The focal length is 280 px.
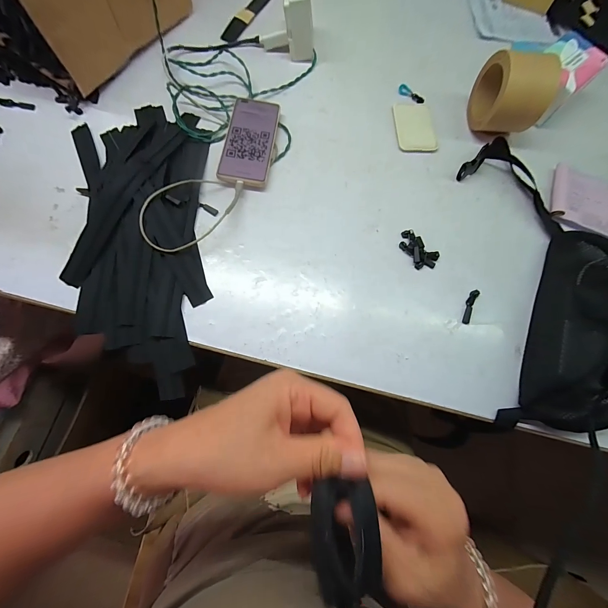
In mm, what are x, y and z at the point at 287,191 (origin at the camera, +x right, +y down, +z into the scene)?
(-26, -179, 450)

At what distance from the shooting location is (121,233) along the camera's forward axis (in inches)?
15.33

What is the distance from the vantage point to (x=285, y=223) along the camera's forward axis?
0.431 metres

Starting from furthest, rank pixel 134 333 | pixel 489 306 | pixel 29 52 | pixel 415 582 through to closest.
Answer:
pixel 29 52 > pixel 489 306 > pixel 134 333 > pixel 415 582

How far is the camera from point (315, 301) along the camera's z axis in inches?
15.64

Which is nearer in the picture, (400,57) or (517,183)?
(517,183)

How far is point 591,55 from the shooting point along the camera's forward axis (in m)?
0.462

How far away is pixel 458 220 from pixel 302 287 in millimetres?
267

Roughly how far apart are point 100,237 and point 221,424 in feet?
1.164

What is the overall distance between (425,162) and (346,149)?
5.22 inches

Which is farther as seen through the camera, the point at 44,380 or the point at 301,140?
the point at 44,380

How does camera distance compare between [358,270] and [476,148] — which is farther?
[476,148]

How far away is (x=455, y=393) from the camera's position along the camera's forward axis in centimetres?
37.1

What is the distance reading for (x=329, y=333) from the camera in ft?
1.265

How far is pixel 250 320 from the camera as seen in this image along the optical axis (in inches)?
15.18

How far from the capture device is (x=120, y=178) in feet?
1.337

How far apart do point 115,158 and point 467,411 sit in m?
0.615

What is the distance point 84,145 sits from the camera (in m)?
0.454

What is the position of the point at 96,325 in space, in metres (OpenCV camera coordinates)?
(-0.279, 0.029, 0.381)

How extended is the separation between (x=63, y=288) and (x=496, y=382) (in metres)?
0.589

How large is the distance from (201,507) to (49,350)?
51.0 centimetres

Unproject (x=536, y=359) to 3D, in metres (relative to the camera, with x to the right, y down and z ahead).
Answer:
(0.299, 0.071, 0.365)

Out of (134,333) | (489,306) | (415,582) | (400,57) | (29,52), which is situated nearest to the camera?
(415,582)
